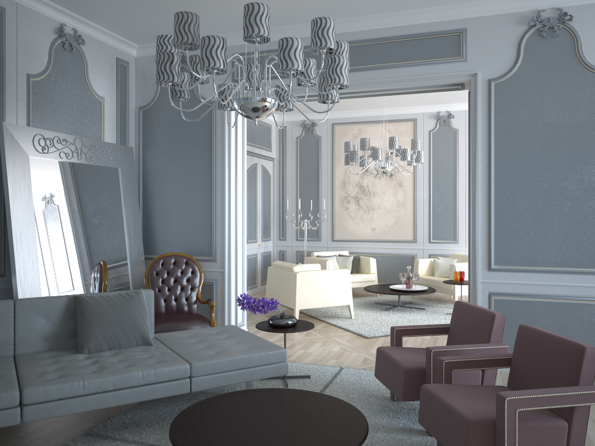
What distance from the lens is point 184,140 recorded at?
15.5ft

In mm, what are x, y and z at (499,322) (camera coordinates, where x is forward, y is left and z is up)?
(2812, -1102, -593)

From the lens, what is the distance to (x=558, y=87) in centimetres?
372

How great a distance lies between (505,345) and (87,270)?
3077 mm

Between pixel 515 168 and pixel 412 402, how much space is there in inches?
73.4

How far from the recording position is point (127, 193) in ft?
15.2

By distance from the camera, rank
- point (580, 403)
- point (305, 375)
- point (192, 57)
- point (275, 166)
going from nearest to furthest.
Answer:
point (580, 403) → point (192, 57) → point (305, 375) → point (275, 166)

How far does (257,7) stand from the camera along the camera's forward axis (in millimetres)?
2166

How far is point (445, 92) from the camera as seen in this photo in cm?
668

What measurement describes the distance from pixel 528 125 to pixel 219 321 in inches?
118

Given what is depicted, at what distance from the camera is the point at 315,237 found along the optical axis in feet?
26.6

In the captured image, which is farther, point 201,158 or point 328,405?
point 201,158

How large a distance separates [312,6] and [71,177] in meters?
2.28

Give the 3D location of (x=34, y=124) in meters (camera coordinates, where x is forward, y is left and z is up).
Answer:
(3.78, 1.93, 0.66)

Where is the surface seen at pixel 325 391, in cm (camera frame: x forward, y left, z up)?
(335, -18, -116)

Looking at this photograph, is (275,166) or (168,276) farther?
(275,166)

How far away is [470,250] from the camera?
3930mm

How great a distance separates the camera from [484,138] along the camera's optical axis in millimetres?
3880

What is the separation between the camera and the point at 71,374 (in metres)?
2.55

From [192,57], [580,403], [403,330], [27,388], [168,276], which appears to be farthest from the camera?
[168,276]

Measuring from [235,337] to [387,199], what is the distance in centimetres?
486

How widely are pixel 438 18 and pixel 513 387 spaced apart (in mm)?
2787

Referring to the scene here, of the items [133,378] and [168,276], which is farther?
[168,276]
